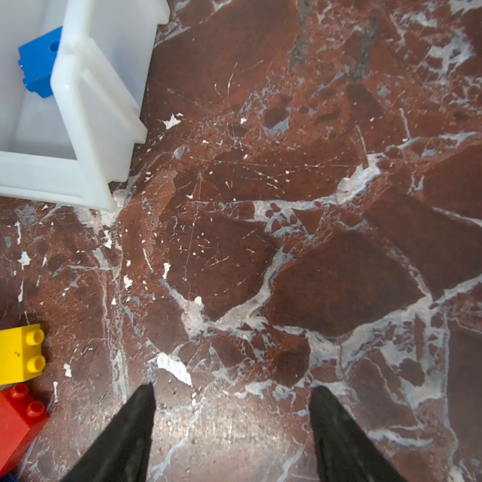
How far into the scene is the yellow lego seen at [20, 362], counting from the camera? In metres, please.
=> 0.172 m or so.
Within 0.04 m, is the end effector aimed at the marble? Yes or no?
=> no
How far left/right must the TCP travel to sit in line with the yellow lego seen at [20, 362]? In metres, please.
=> About 0.134 m to the left.
